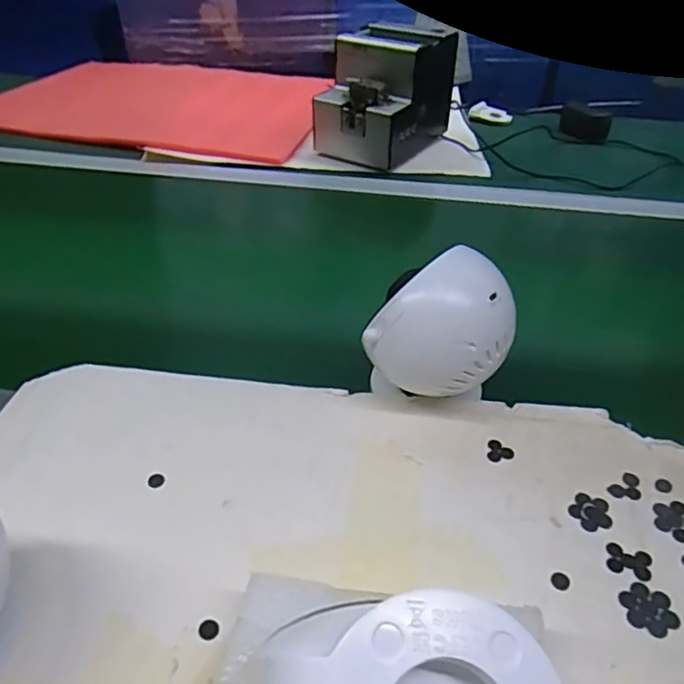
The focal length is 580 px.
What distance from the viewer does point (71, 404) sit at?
41.8 centimetres

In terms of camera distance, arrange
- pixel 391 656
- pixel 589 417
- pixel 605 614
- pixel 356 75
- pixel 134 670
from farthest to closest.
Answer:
pixel 356 75 > pixel 589 417 > pixel 605 614 > pixel 134 670 > pixel 391 656

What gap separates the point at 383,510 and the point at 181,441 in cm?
14.8

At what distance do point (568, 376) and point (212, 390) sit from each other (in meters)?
1.189

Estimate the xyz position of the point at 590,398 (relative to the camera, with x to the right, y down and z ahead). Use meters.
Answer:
(0.605, 0.137, 1.402)

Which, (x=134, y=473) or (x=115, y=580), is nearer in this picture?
(x=115, y=580)

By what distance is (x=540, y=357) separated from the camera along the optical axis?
1.444 m

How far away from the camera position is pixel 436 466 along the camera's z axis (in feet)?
1.293

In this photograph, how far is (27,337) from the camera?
3.606 ft

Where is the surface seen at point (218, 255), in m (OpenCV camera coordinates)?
(-0.268, -0.188, 1.249)

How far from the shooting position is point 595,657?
0.989 feet

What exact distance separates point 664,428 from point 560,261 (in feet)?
1.456

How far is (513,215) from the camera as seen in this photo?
52.16 inches

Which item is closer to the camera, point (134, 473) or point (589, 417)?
point (134, 473)

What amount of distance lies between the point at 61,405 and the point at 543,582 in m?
0.344

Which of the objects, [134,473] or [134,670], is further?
[134,473]

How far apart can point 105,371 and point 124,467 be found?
0.298ft

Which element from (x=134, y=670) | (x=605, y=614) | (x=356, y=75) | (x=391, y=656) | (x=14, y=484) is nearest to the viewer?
(x=391, y=656)

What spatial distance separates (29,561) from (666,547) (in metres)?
0.375

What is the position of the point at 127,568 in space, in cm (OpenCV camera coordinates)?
(-12.4, 13.1, 33.2)

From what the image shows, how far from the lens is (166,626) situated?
0.307m

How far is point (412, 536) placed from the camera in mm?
355

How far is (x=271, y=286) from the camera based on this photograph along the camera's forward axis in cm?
133.0
